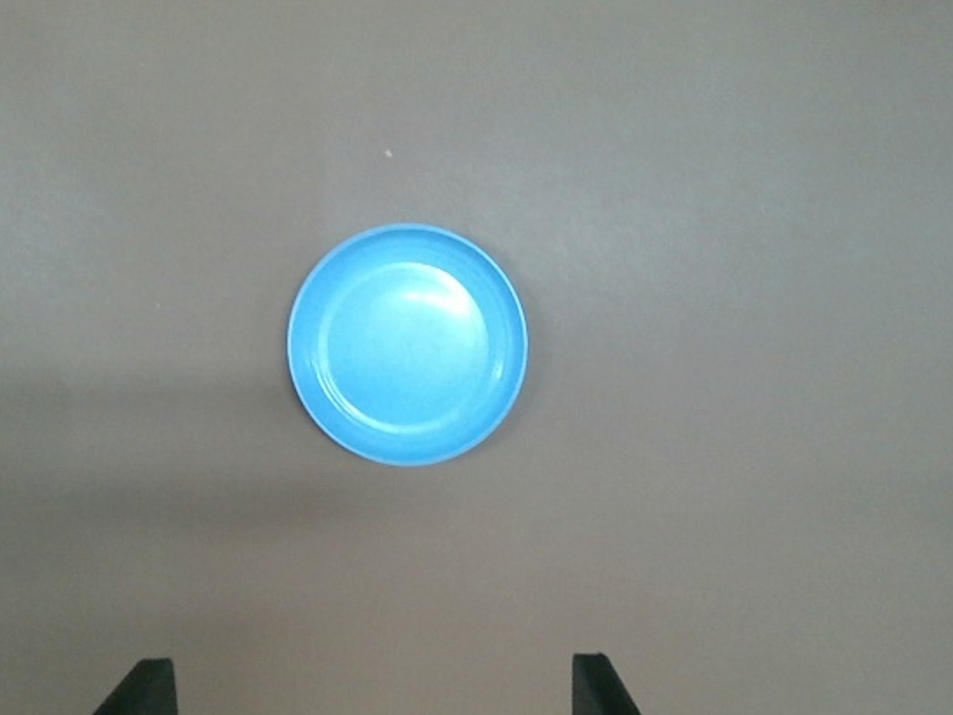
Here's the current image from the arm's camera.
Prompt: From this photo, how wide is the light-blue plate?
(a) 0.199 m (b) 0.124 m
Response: (a)

